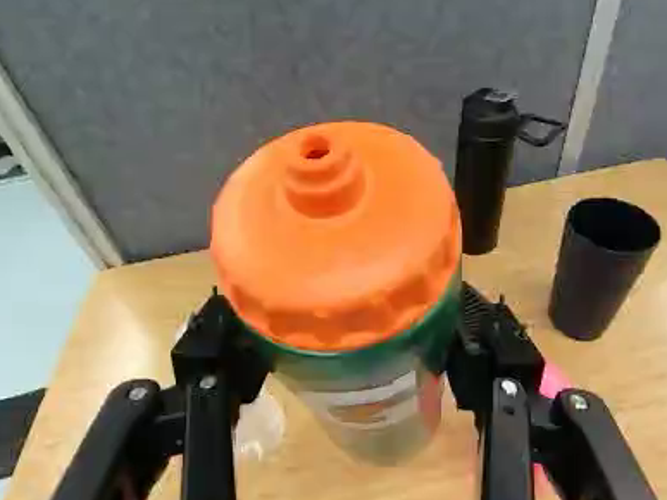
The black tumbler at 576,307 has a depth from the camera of 47.6 cm.
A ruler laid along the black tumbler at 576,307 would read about 17.1 cm.
